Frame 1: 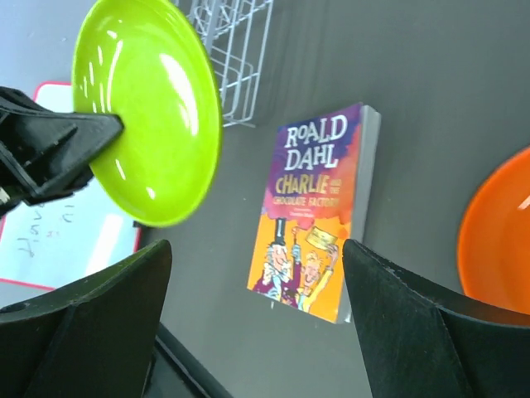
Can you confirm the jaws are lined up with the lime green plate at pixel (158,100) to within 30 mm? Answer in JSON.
{"value": false}
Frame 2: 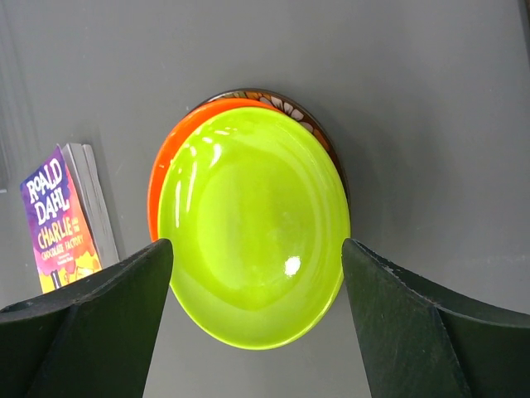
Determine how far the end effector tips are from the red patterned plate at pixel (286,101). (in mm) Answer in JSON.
{"value_mm": 99}
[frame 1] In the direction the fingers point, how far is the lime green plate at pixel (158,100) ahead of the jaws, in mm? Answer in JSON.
{"value_mm": 117}
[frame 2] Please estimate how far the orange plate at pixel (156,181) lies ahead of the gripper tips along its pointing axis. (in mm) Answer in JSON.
{"value_mm": 92}
